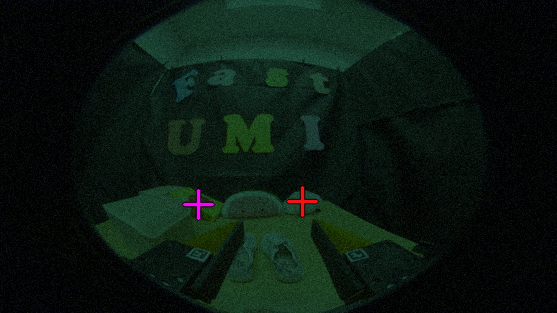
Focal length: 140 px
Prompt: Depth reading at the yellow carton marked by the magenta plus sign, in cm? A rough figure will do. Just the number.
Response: 54

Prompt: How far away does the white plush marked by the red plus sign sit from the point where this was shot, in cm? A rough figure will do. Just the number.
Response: 63

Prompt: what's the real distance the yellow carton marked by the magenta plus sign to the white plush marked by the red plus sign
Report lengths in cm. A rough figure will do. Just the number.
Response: 50

